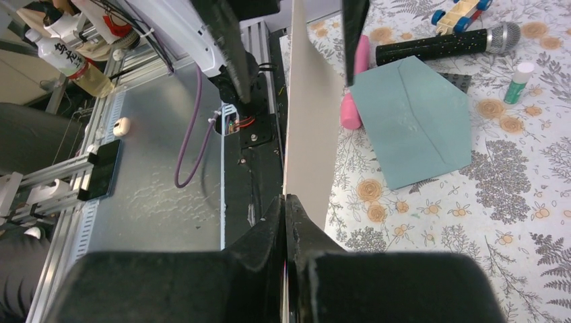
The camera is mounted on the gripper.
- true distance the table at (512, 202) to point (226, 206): 45.7 cm.
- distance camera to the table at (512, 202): 39.9 cm.
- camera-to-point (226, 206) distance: 55.7 cm.
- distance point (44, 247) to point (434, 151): 89.2 cm.
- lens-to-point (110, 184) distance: 70.1 cm.
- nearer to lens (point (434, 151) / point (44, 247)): Point (434, 151).
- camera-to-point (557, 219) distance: 37.3 cm.
